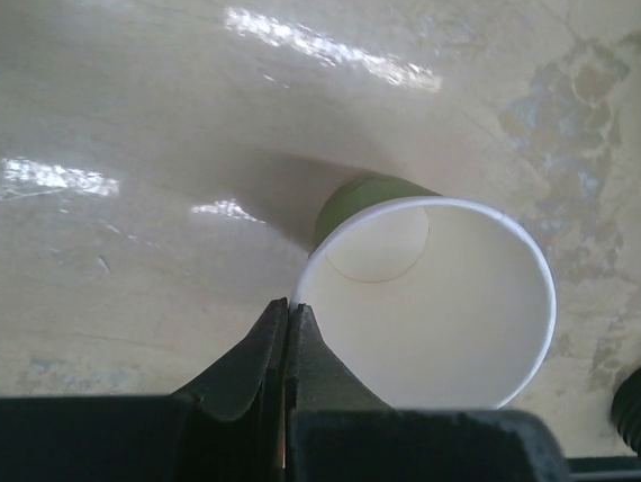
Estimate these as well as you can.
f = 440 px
Prompt: Depth comparison between the spot at pixel x=68, y=15 and the spot at pixel x=202, y=210: which is farther? Answer in a sentence.
Response: Between the spot at pixel x=202, y=210 and the spot at pixel x=68, y=15, the one that lies farther from the camera is the spot at pixel x=202, y=210.

Prompt: Need depth of the spot at pixel x=146, y=30 from the camera. No need to be exact. Answer in a sentence.
Response: The range from the camera to the spot at pixel x=146, y=30 is 19 cm.

Prompt: What's the straight distance from the spot at pixel x=68, y=15 over to the spot at pixel x=202, y=210? No need to be exact. Answer in a sentence.
Response: The spot at pixel x=202, y=210 lies at a distance from the spot at pixel x=68, y=15 of about 10 cm.

